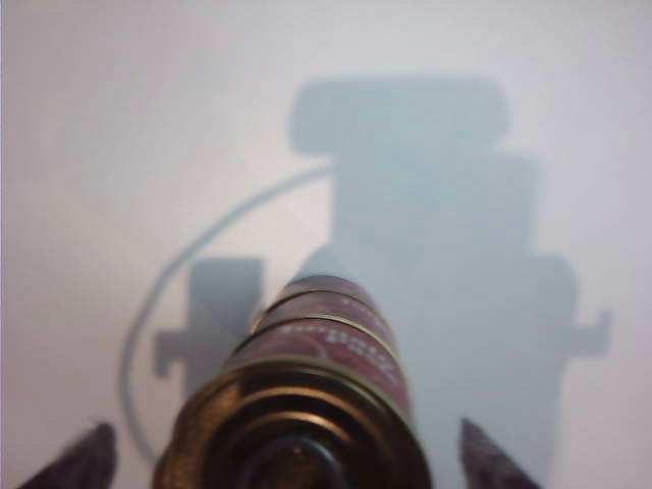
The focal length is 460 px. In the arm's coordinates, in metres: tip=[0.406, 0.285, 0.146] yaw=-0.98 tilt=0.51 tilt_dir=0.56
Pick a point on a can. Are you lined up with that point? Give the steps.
Can: pixel (307, 408)
Where the gripper would land: (288, 423)
Error right in the image ≈ 0.004 m
Error up in the image ≈ 0.006 m
Image right, in the arm's axes = (cos(yaw), sin(yaw)) = (cos(-0.98), sin(-0.98)) = (0.557, -0.830)
Image up, in the arm's axes = (-sin(yaw), cos(yaw)) = (0.830, 0.557)
Move = error right * image right + error up * image up = 0.004 * (0.557, -0.830) + 0.006 * (0.830, 0.557) = (0.007, 0.000) m
New position = tip + move = (0.406, 0.285) + (0.007, 0.000) = (0.413, 0.285) m
Distance to move = sqrt(0.007^2 + 0.000^2) = 0.007 m
Lined up (within 0.02 m)? 0.007 < 0.02, so yes
